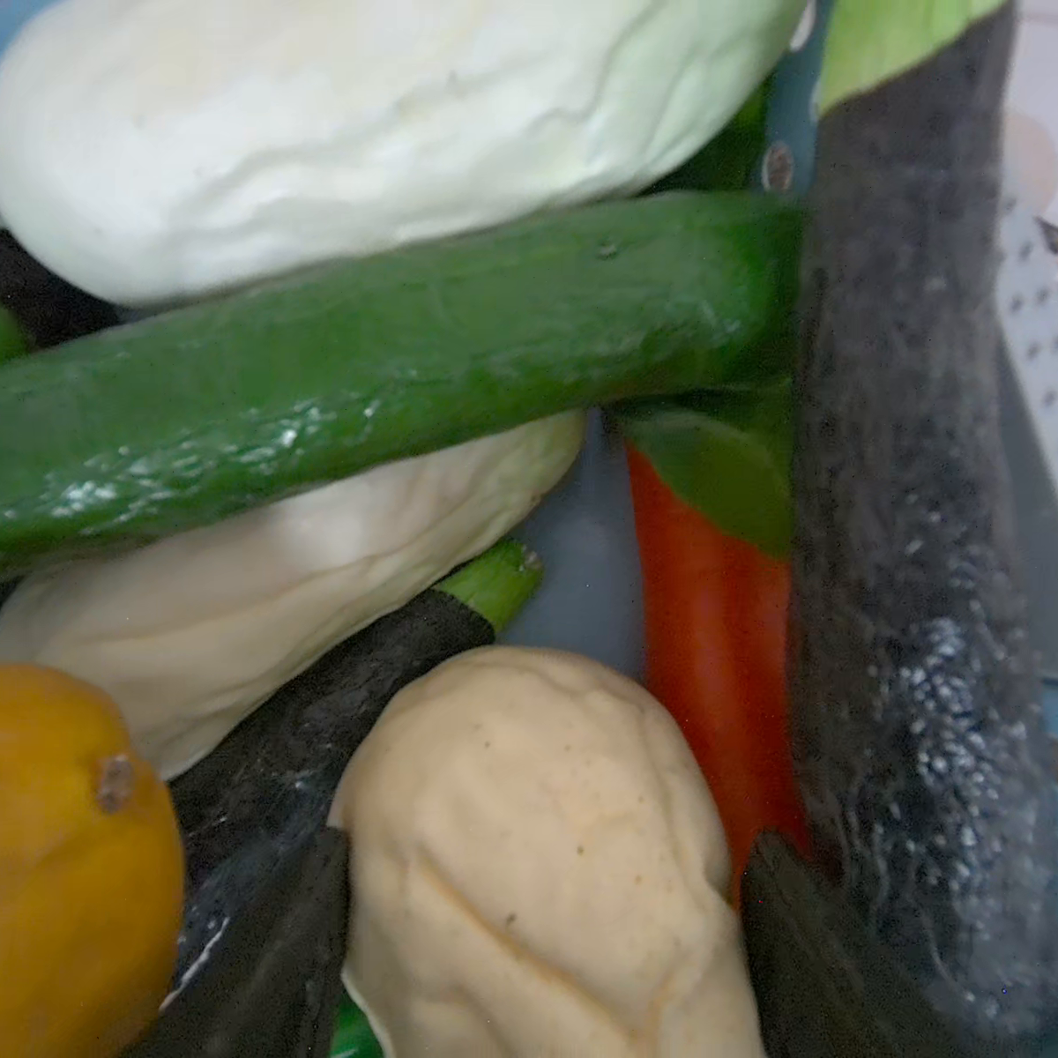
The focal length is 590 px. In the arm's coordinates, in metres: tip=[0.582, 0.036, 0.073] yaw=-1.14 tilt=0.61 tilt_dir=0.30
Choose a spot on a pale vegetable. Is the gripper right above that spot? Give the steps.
Pale vegetable: at (544, 931)
Where the gripper would land: (540, 872)
Error right in the image: about -0.001 m
Error up in the image: about 0.000 m
Image right, in the arm's axes = (cos(yaw), sin(yaw)) = (cos(-1.14), sin(-1.14)) = (0.418, -0.909)
Image up, in the arm's axes = (-sin(yaw), cos(yaw)) = (0.909, 0.418)
Move = error right * image right + error up * image up = -0.001 * (0.418, -0.909) + 0.000 * (0.909, 0.418) = (0.000, 0.001) m
New position = tip + move = (0.582, 0.036) + (0.000, 0.001) = (0.582, 0.037) m
Distance to move = sqrt(0.000^2 + 0.001^2) = 0.001 m
Lined up (within 0.02 m)? 0.001 < 0.02, so yes
